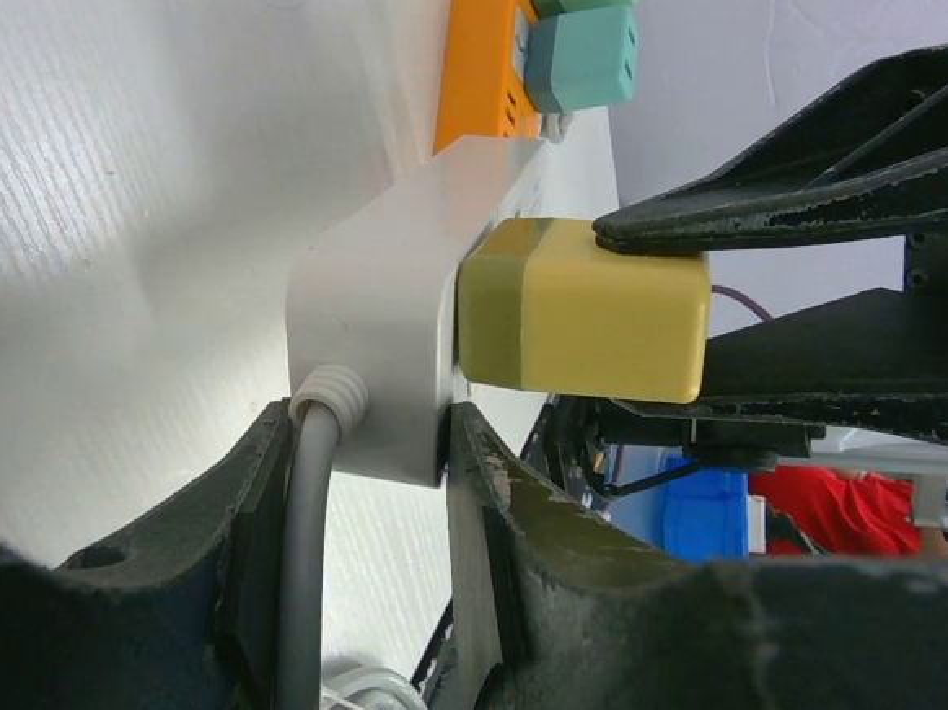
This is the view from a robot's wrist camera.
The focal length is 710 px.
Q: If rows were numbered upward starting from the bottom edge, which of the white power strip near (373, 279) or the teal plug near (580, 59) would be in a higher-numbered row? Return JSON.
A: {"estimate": "the teal plug"}
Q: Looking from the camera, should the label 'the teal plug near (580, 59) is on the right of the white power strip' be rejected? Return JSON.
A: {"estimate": "no"}
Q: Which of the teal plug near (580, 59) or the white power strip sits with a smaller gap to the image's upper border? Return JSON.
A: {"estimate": "the teal plug"}
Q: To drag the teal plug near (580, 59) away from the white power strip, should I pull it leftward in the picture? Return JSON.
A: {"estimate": "no"}
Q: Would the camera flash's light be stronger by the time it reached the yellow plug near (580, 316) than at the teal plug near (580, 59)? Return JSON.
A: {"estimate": "yes"}
